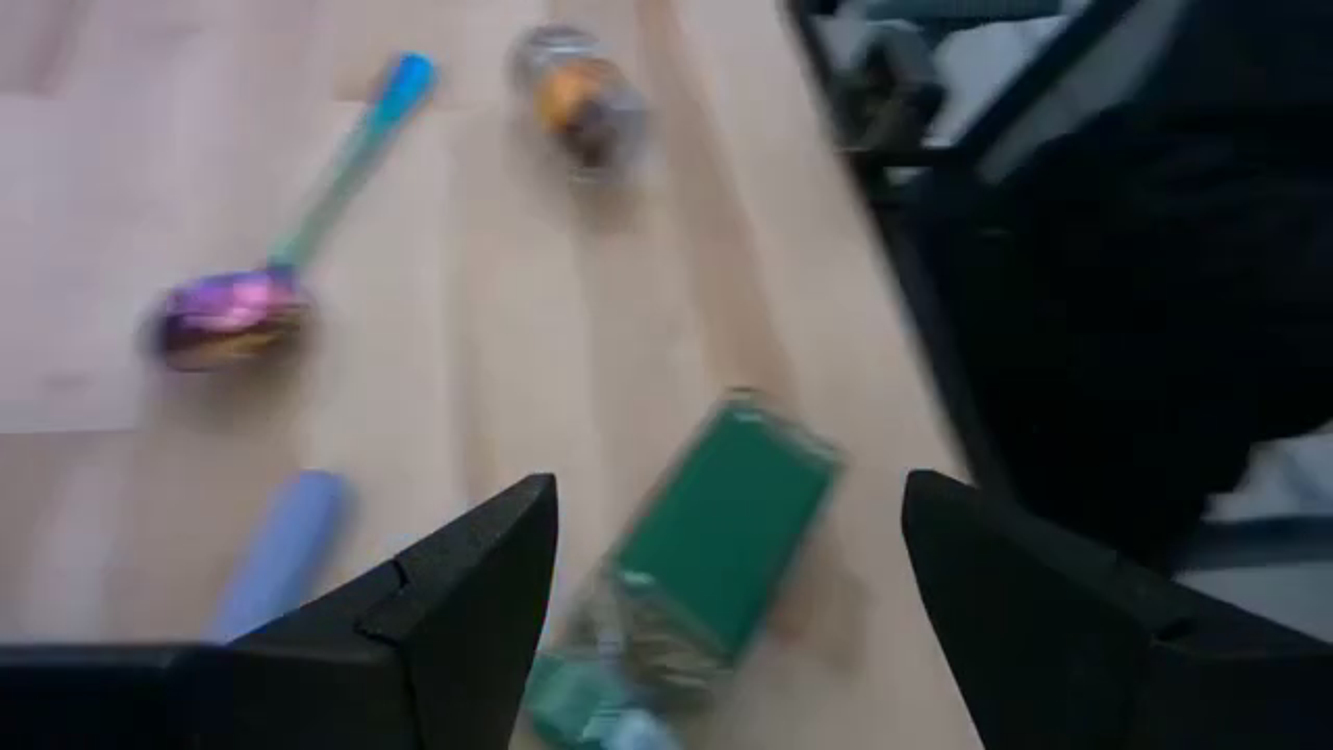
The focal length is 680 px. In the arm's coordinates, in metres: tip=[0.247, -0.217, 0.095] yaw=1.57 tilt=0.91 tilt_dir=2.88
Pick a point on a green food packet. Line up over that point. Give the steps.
Green food packet: at (717, 546)
Spot straight below the gripper: (628, 591)
Gap right in the image ~ 0.023 m
Gap up in the image ~ 0.012 m
Image right, in the arm's axes = (cos(yaw), sin(yaw)) = (cos(1.57), sin(1.57)) = (0.001, 1.000)
Image up, in the arm's axes = (-sin(yaw), cos(yaw)) = (-1.000, 0.001)
Move = gap right * image right + gap up * image up = 0.023 * (0.001, 1.000) + 0.012 * (-1.000, 0.001) = (-0.012, 0.023) m
New position = tip + move = (0.247, -0.217) + (-0.012, 0.023) = (0.235, -0.194) m
Length of the move = sqrt((-0.012)**2 + 0.023**2) = 0.026 m
Lined up before moving (within 0.02 m)? 0.026 >= 0.02, so no
